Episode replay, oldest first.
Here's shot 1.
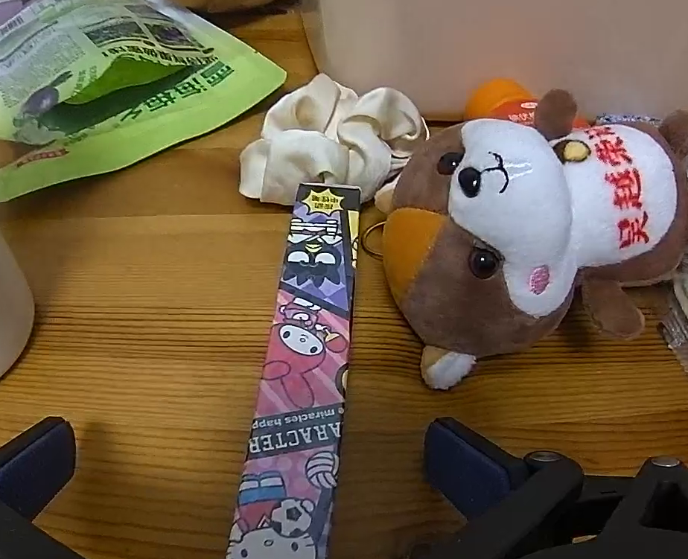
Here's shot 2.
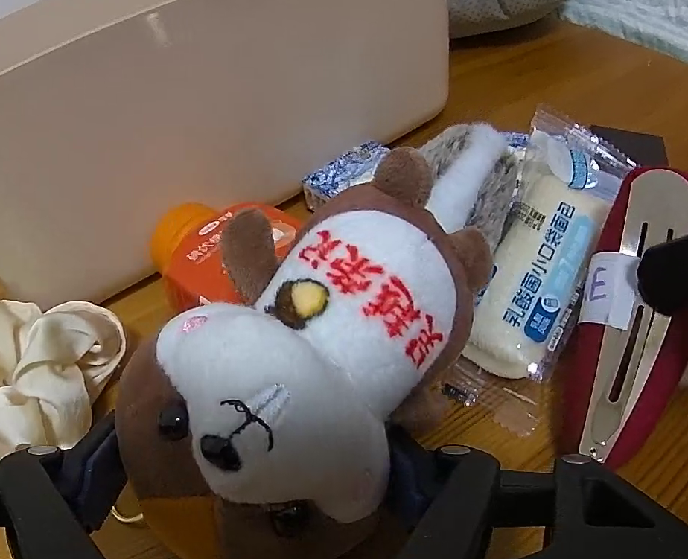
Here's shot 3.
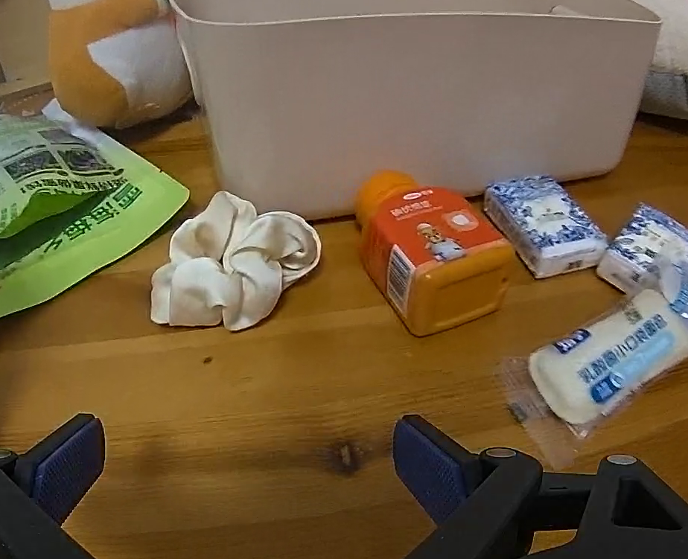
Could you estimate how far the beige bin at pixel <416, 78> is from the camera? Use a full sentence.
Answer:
Along the camera's viewing axis, the beige bin at pixel <416, 78> is 9.6 inches out.
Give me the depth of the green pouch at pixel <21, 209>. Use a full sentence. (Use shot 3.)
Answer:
Looking through the camera, the green pouch at pixel <21, 209> is about 10.1 inches away.
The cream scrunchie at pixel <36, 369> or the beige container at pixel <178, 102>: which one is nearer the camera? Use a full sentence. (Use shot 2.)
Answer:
The nearer to the camera, of the cream scrunchie at pixel <36, 369> and the beige container at pixel <178, 102>, is the cream scrunchie.
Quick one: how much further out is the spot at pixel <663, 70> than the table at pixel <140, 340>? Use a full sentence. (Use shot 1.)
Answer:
The range offset of the spot at pixel <663, 70> beyond the table at pixel <140, 340> is 2.7 inches.
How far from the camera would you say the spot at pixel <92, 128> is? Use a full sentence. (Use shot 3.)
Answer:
The distance from the camera to the spot at pixel <92, 128> is 14.1 inches.
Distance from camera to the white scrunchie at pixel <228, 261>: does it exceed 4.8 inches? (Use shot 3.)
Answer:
yes
